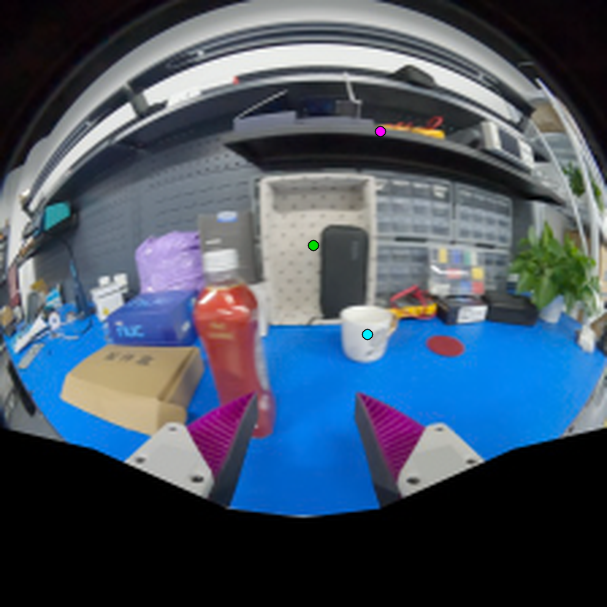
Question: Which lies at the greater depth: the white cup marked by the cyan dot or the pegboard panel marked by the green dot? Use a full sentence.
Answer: Of the white cup marked by the cyan dot and the pegboard panel marked by the green dot, the one farther from the camera is the pegboard panel.

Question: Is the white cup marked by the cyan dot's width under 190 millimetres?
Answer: yes

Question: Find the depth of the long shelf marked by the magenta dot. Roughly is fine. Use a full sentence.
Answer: The z-distance from the camera to the long shelf marked by the magenta dot is 409 millimetres.

